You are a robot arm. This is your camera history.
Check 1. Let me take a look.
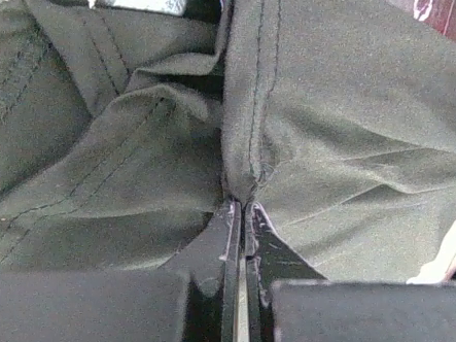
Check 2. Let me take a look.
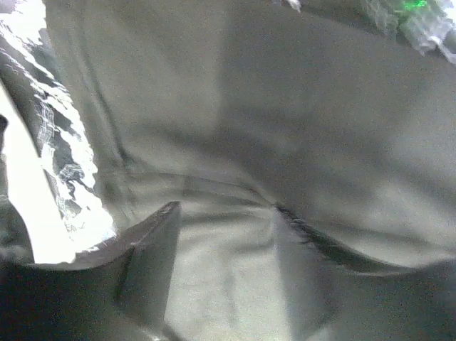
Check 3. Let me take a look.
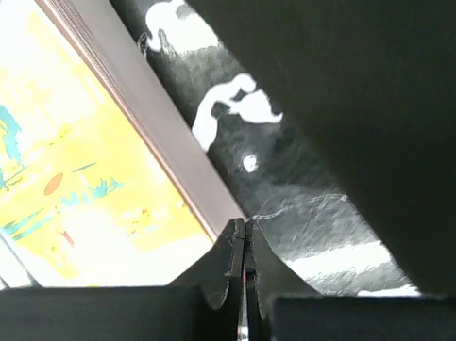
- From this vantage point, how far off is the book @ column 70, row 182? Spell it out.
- One hundred seventy-six millimetres.
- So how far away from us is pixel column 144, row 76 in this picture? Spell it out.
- One hundred sixty-two millimetres.
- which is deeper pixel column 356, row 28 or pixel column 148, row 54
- Pixel column 148, row 54.
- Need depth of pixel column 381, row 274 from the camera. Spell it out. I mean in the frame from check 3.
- One hundred seventy-five millimetres.
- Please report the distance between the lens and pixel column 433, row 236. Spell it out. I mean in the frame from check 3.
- One hundred fifty-five millimetres.
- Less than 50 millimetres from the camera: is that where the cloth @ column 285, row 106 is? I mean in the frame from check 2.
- No.
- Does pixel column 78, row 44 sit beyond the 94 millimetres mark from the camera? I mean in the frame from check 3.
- Yes.
